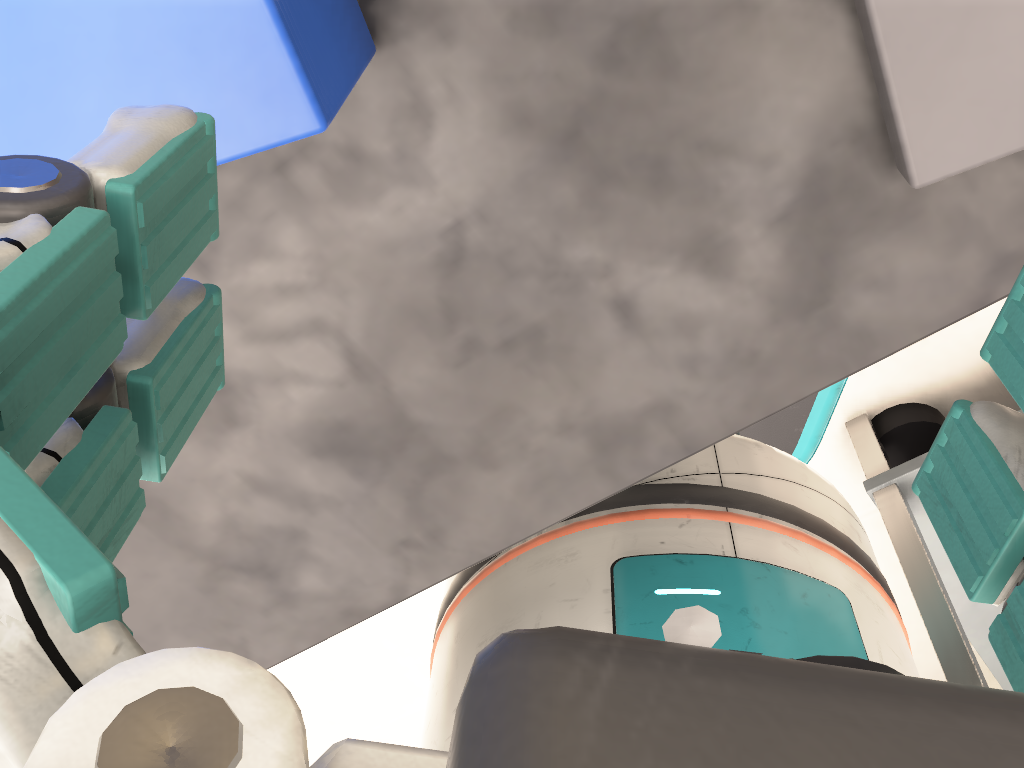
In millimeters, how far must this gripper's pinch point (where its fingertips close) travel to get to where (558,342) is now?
138

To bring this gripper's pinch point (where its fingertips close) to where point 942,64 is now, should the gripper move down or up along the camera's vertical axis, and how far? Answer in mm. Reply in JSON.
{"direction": "up", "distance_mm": 65}

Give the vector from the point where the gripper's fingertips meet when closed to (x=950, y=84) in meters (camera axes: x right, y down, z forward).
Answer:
(0.091, -0.061, 0.073)

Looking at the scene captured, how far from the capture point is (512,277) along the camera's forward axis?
0.275m

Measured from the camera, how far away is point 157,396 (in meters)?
0.129

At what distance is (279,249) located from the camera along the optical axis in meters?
0.274

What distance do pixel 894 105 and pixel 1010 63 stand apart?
0.026 meters

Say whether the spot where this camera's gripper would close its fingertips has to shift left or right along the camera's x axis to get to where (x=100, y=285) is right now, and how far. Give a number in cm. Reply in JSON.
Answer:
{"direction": "left", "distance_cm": 6.1}

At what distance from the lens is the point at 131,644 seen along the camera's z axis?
65 mm

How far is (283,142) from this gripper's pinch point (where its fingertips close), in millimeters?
85

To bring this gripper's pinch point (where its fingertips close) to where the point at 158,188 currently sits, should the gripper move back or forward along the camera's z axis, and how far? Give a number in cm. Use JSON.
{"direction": "back", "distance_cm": 3.2}

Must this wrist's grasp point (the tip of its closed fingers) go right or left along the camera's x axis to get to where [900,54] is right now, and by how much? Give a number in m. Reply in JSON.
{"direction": "right", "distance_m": 0.077}

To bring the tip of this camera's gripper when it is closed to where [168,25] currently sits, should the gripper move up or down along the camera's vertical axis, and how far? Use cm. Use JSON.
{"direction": "up", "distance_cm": 5.9}

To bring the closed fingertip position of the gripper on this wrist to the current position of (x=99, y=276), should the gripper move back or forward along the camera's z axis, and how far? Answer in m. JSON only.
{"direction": "back", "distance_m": 0.043}

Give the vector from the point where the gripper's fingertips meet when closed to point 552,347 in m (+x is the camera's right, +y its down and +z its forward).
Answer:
(-0.001, -0.001, 0.139)

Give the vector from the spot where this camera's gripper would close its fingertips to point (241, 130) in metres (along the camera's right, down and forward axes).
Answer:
(-0.069, -0.041, 0.042)

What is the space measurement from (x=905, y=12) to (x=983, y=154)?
43 mm

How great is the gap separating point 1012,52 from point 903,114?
26 mm

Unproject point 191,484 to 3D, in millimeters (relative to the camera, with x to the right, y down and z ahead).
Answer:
(-113, 35, 328)

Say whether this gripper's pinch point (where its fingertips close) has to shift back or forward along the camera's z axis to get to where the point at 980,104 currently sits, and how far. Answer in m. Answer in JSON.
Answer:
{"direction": "forward", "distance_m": 0.075}
